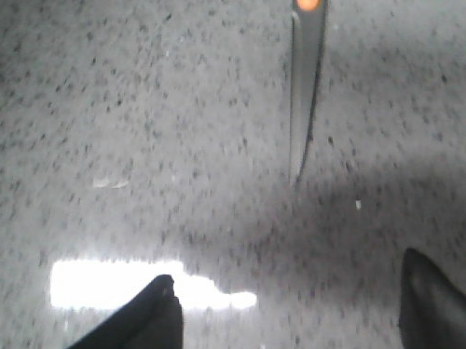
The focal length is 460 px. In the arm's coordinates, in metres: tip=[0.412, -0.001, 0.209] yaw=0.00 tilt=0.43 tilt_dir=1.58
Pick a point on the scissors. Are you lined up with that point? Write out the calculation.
Scissors: pixel (303, 82)
Where the gripper would land: (296, 263)
Gap right in the image ≈ 0.005 m
Gap up in the image ≈ 0.082 m
Image right, in the arm's axes = (cos(yaw), sin(yaw)) = (cos(0.00), sin(0.00)) = (1.000, 0.000)
Image up, in the arm's axes = (-sin(yaw), cos(yaw)) = (0.000, 1.000)
Move = gap right × image right + gap up × image up = 0.005 × (1.000, 0.000) + 0.082 × (0.000, 1.000) = (0.005, 0.082) m
Target = tip + move = (0.412, -0.001) + (0.005, 0.082) = (0.417, 0.081) m
Length of the move = √(0.005² + 0.082²) = 0.082 m
Lined up (within 0.02 m)? 0.082 ≥ 0.02, so no
